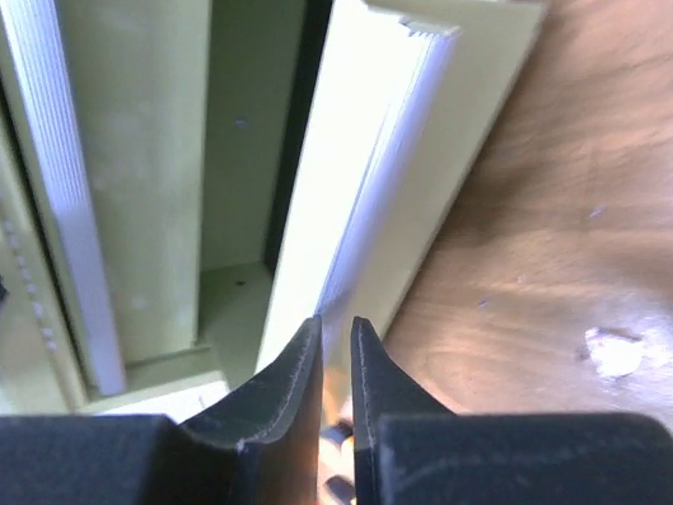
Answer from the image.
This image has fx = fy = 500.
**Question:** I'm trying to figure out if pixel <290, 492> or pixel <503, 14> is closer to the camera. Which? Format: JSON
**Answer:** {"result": "pixel <290, 492>"}

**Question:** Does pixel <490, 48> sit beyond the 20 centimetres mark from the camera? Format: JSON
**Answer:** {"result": false}

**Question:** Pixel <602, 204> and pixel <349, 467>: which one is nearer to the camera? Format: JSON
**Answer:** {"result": "pixel <602, 204>"}

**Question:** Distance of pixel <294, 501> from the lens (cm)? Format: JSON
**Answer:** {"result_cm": 8.4}

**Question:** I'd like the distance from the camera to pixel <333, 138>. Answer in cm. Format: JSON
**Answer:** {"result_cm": 12.1}

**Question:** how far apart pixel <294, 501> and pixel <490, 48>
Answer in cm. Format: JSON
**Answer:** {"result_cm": 11.2}

